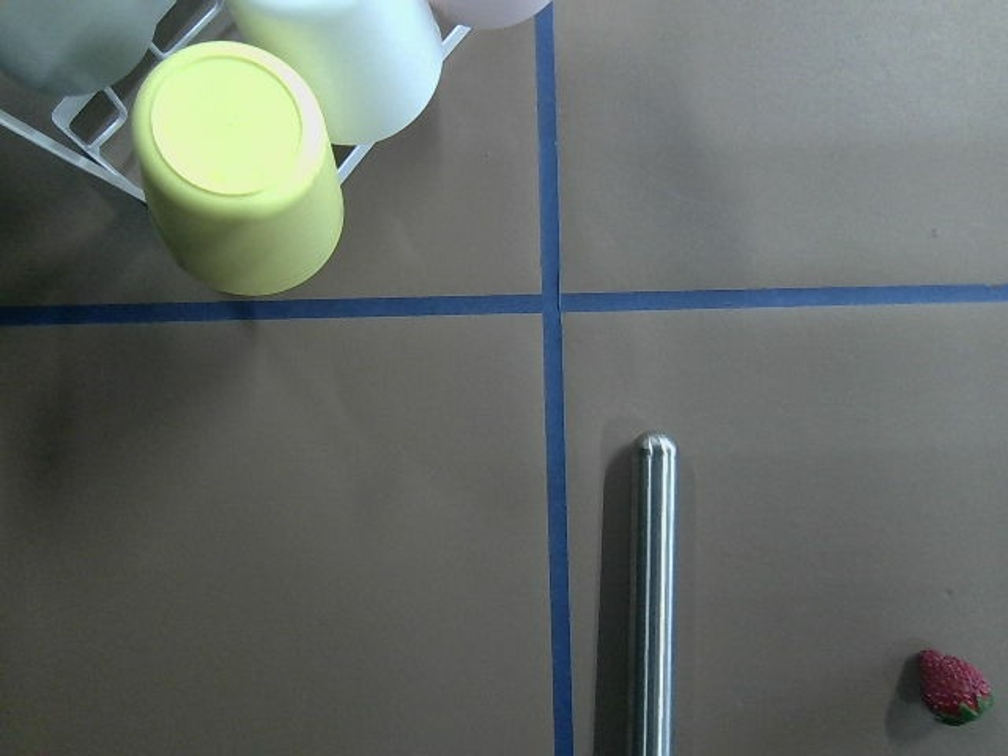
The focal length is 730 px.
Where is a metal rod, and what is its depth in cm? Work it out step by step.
Pixel: (655, 449)
Edge pixels: (635, 594), (673, 594)
Apparent span = 673 - 635 = 38 px
Real span ~ 1.9 cm
Distance from the camera = focal length * real span / apparent span = 730 * 1.9 / 38 = 36.5 cm
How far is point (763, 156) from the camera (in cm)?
38.4
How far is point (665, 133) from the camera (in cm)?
38.3
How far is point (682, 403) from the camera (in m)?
0.381
